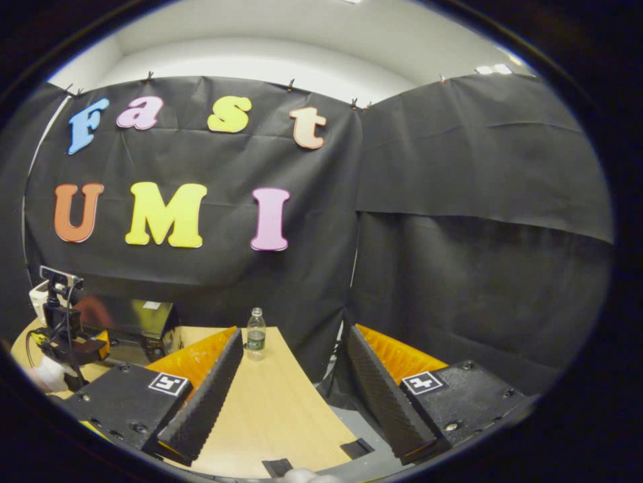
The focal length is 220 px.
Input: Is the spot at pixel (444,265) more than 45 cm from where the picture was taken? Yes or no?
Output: Yes.
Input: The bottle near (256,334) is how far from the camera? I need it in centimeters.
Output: About 58 cm.
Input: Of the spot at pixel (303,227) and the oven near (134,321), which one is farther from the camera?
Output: The spot at pixel (303,227).
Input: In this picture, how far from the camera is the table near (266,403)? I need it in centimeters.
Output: About 40 cm.
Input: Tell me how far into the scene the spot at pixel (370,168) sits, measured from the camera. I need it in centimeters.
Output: About 100 cm.
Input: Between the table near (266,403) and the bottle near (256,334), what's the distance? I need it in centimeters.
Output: About 25 cm.
